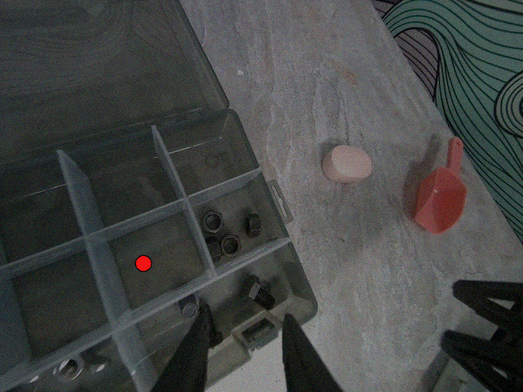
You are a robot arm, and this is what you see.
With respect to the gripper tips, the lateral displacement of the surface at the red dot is 93 millimeters left.
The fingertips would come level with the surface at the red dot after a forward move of 103 millimeters.
